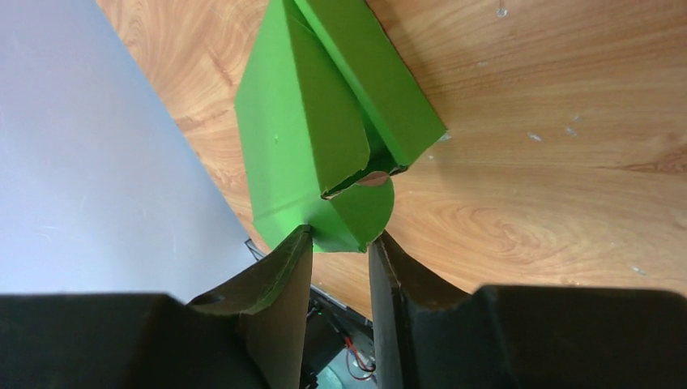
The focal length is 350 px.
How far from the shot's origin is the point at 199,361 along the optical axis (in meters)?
0.045

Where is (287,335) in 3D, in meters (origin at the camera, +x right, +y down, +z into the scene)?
(-0.014, 0.037, 0.090)

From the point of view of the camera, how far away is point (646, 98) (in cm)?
8.5

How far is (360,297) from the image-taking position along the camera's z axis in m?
0.351

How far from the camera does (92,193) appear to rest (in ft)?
1.789

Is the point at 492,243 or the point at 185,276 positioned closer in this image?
the point at 492,243

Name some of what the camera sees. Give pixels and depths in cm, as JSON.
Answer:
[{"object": "box", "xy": [300, 138], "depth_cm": 13.2}]

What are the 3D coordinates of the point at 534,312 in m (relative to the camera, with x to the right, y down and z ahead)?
(0.018, 0.011, 0.033)

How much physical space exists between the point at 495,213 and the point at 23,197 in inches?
25.07

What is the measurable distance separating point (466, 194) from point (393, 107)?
5.3 centimetres

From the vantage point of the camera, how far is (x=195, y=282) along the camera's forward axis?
2.120ft

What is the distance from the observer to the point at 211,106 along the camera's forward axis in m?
0.362

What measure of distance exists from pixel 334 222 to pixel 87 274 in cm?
60.1

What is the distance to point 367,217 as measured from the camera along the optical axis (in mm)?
128

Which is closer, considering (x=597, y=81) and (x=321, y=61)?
(x=597, y=81)

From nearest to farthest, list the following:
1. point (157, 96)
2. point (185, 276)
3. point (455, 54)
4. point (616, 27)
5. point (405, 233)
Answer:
point (616, 27) → point (455, 54) → point (405, 233) → point (157, 96) → point (185, 276)

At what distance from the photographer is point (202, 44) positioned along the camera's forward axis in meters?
0.280

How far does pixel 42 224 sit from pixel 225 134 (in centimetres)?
36.8
